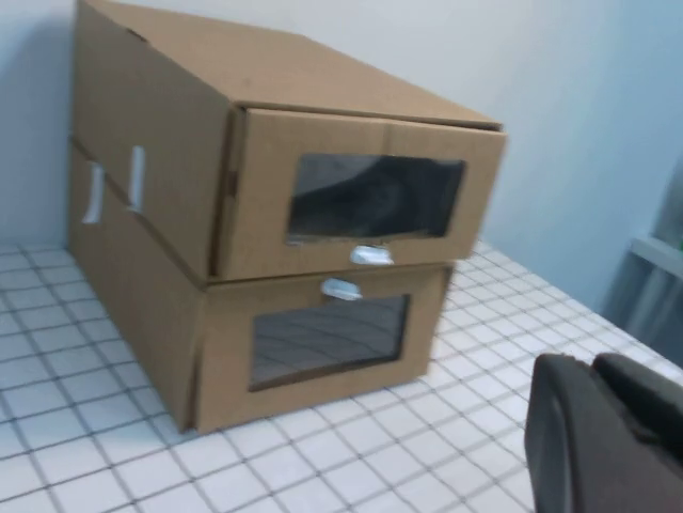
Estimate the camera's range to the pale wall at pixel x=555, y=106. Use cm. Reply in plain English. Its depth is about 114.0 centimetres.
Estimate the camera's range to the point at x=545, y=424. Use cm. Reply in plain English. Its depth is about 10.7 centimetres.
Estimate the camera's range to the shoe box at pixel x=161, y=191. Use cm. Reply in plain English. Its depth is about 52.0 centimetres.
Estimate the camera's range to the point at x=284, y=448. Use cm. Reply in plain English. Its depth is about 53.7 centimetres.
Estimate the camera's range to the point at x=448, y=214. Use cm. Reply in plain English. Its depth is about 57.5 centimetres.
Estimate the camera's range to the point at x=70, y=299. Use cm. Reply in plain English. Its depth is about 66.1 centimetres.
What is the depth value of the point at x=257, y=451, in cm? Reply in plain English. Approximately 52.8 centimetres.
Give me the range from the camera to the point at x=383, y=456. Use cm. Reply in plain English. Around 55.3 centimetres.
